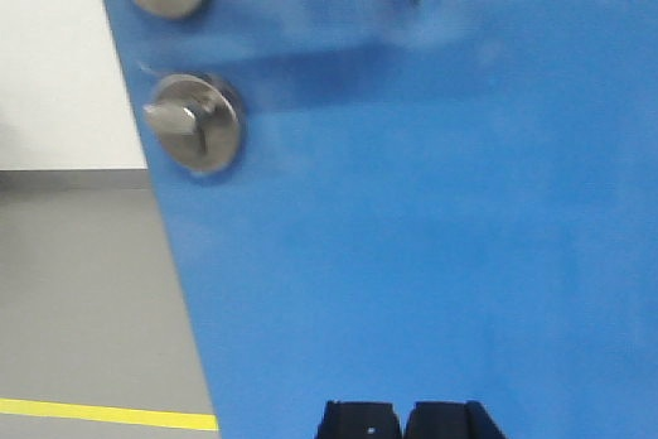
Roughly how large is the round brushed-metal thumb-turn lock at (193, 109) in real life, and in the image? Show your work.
True span ≈ 5.1 cm
Endpoints: (193, 75), (193, 170)
Span in the image = 170 − 75 = 95 px
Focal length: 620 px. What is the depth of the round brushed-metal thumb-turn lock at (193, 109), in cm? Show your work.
Distance from the camera = focal length × true span / span in the image = 620 × 5.1 / 95 = 33.3 cm
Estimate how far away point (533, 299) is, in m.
0.35
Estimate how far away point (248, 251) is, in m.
0.38
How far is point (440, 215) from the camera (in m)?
0.34
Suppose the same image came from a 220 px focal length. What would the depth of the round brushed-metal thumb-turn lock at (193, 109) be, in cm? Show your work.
Distance from the camera = focal length × true span / span in the image = 220 × 5.1 / 95 = 11.8 cm
